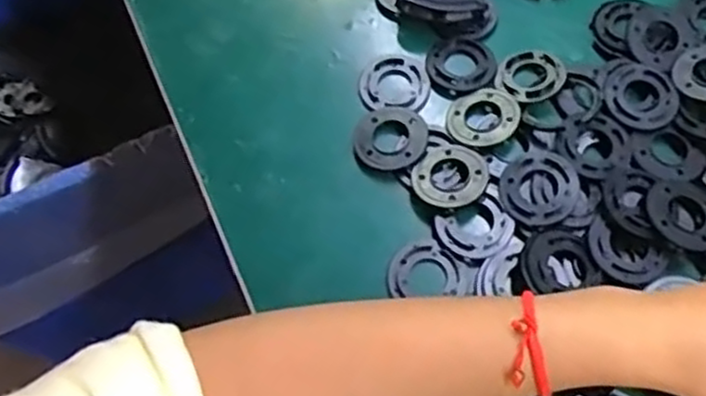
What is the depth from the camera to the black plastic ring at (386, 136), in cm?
43.9
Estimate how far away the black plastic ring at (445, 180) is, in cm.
42.1
